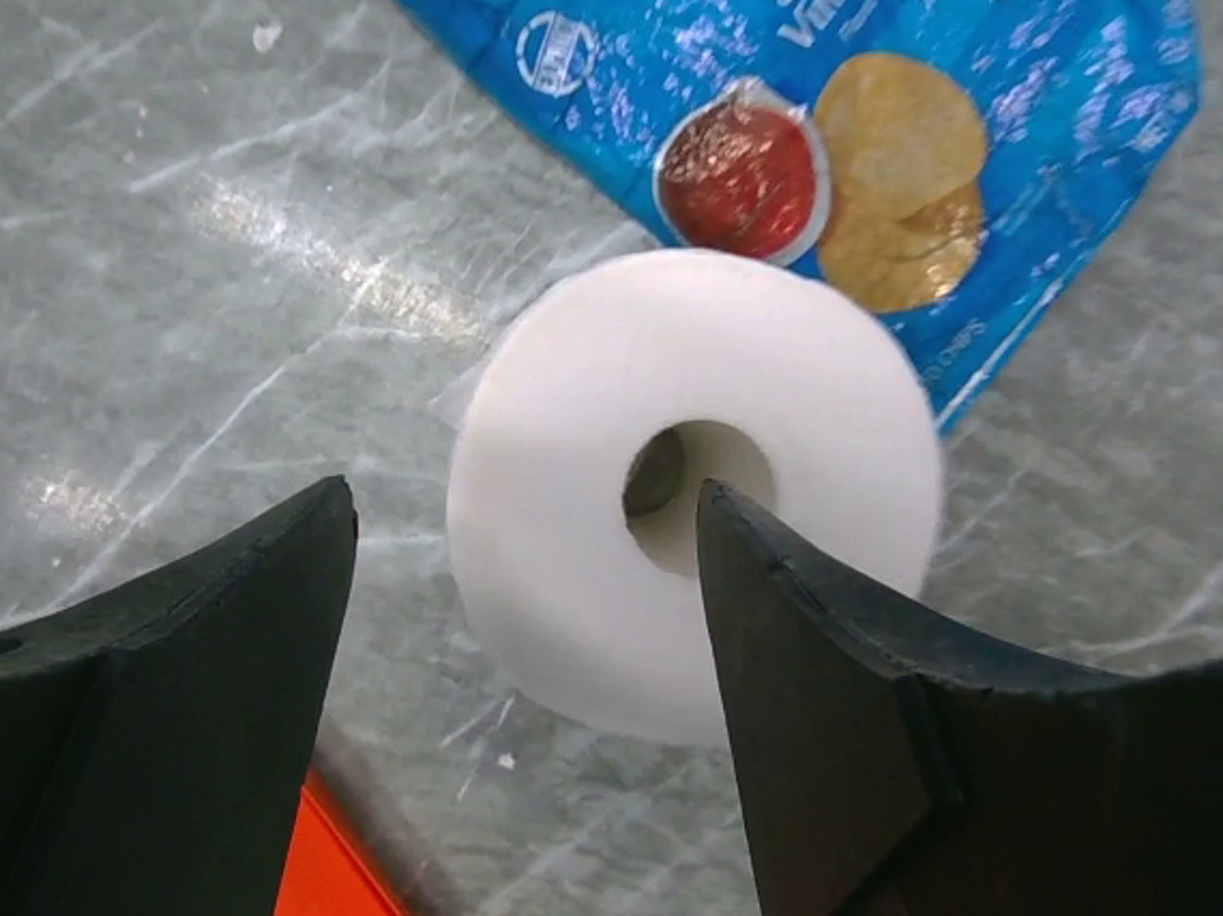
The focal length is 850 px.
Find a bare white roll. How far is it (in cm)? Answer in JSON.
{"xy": [797, 402], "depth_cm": 18.7}
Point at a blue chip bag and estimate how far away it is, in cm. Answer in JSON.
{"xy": [891, 91], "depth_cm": 26.1}
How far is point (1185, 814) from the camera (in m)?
0.04
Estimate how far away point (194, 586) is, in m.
0.09
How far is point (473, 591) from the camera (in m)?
0.18
